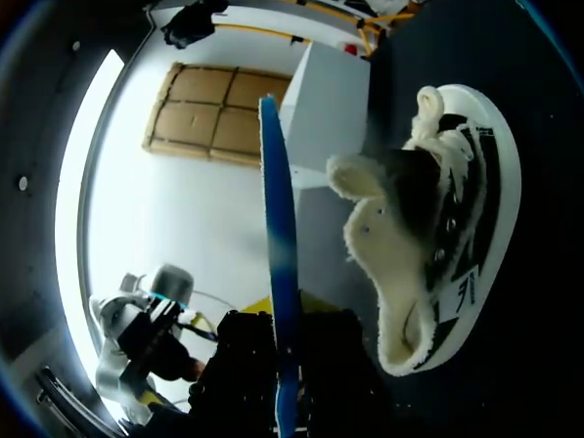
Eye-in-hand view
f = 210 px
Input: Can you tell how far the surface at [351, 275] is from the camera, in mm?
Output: Looks like 321 millimetres.
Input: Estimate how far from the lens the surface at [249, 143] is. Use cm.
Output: The camera is 136.6 centimetres from the surface at [249, 143].
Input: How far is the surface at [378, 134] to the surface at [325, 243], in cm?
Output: It comes to 25.6 centimetres.
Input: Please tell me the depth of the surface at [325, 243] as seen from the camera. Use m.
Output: It's 0.454 metres away.
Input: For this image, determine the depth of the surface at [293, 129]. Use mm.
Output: Roughly 325 millimetres from the viewpoint.
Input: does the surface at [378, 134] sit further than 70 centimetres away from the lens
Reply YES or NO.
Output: NO
